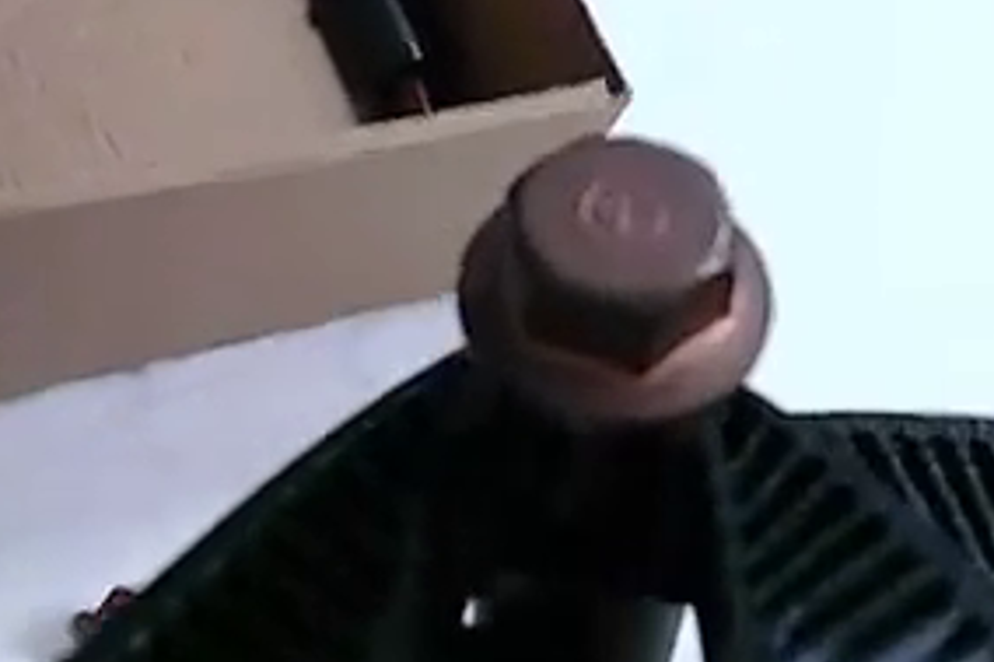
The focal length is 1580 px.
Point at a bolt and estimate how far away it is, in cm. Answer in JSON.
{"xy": [617, 271], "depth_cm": 11.1}
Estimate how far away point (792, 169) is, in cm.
42.7
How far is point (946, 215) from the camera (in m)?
0.44
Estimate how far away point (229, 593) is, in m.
0.10
